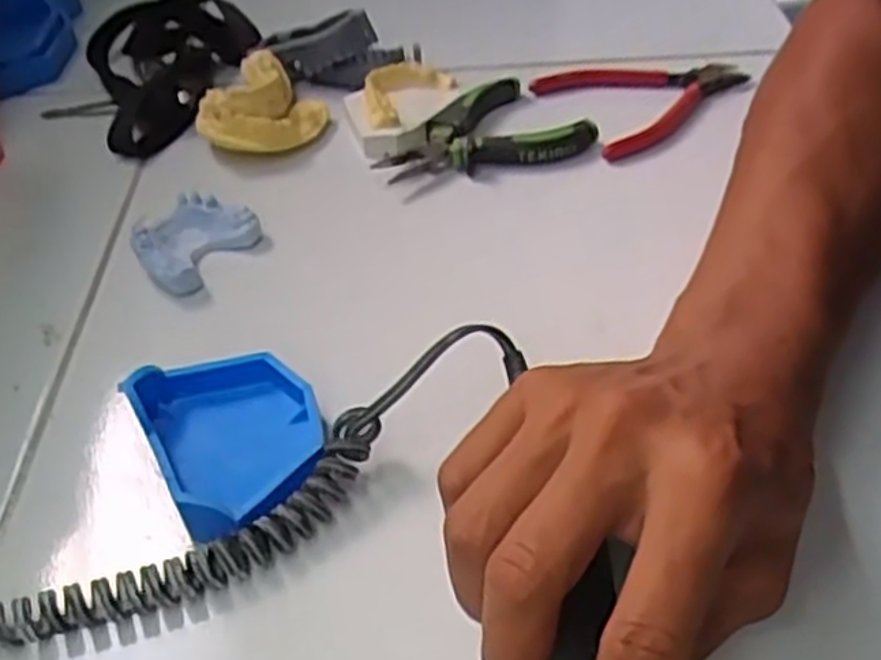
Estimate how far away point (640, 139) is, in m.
0.531
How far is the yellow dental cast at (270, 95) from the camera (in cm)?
52.0
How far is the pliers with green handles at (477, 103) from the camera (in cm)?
50.0
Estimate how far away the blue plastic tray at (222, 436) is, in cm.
34.6
